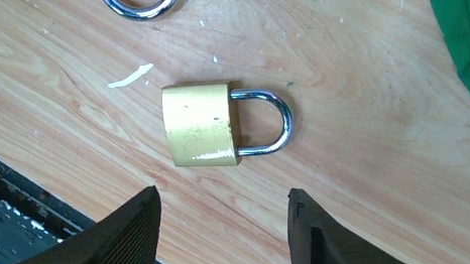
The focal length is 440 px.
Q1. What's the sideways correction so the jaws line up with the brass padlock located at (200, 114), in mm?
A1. 17 millimetres to the left

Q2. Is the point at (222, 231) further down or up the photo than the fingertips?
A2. down

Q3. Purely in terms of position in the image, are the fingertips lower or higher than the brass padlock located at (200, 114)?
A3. lower

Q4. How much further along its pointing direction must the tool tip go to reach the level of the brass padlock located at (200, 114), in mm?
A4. 84 millimetres

